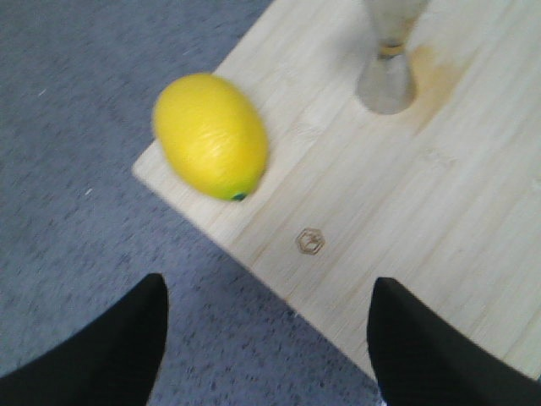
[request] Along the tool's pointing axis, how far past the tip is the wooden board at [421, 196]? A rough figure will do.
[reply] 15 cm
[request] Must the jaws be moved left so they line up with the wooden board?
[reply] no
